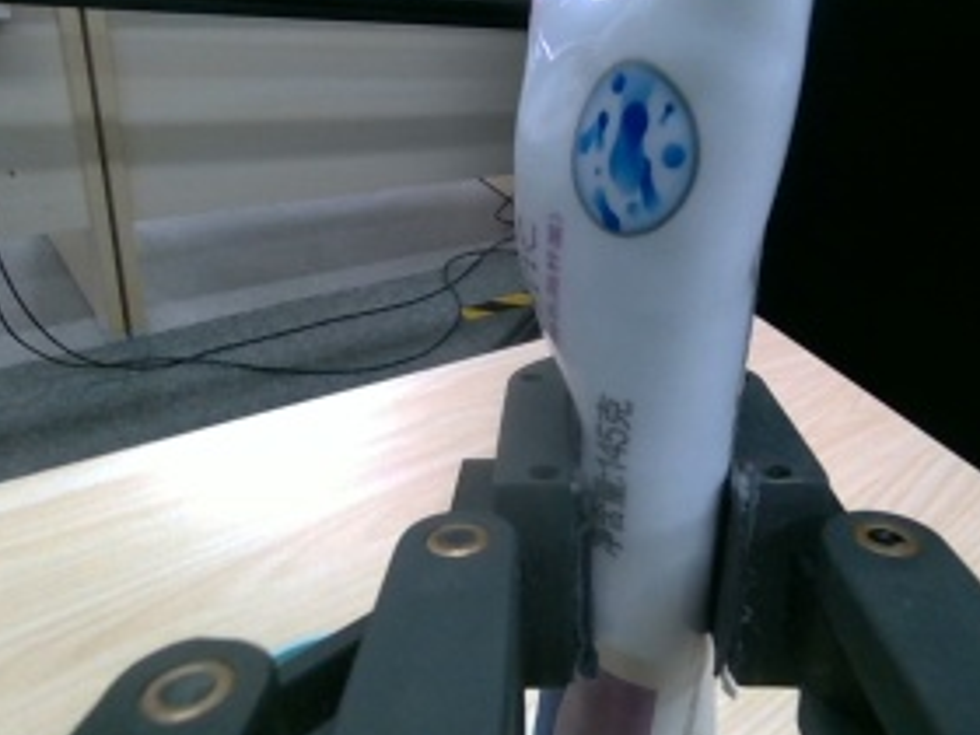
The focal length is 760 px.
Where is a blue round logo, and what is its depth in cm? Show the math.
Pixel: (635, 148)
Endpoints: (637, 64), (637, 232)
Apparent size = 232 - 64 = 168 px
Physical size: about 1.4 cm
Depth = focal length * physical size / apparent size = 760 * 1.4 / 168 = 6.3 cm
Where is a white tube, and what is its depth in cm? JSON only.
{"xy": [666, 29], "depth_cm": 6.2}
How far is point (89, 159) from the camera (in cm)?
124.2
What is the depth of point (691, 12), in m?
0.061
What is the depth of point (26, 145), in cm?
117.5
